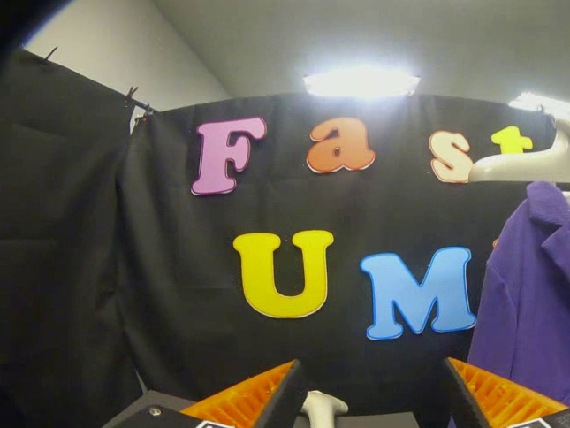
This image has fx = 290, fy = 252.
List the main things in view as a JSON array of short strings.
["black cloth backdrop", "colourful cut-out letters", "purple garment", "ceiling lights", "gripper fingers", "white curved object"]
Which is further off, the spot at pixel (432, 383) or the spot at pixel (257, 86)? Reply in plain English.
The spot at pixel (257, 86) is further away.
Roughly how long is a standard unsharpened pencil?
A standard unsharpened pencil is about 19 centimetres long.
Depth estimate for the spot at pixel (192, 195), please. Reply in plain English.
Somewhere near 37.0 inches.
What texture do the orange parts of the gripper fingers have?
Ridged, with raised parallel lines
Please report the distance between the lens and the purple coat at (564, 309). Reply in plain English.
It's about 8.5 inches away.
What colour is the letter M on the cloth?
The letter M is blue.
